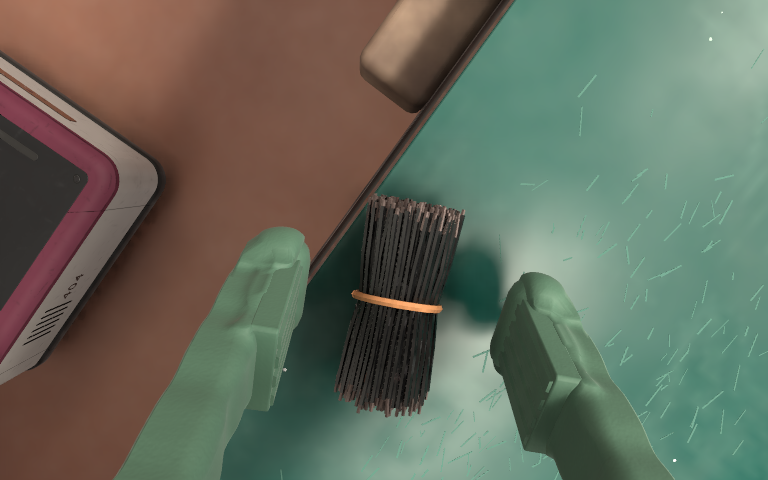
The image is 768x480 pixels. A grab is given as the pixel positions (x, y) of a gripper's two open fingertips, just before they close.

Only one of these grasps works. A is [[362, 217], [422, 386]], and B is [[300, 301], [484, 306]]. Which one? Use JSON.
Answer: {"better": "B", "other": "finger_hits_object"}

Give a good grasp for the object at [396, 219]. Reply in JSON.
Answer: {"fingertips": [[315, 280], [473, 307]]}

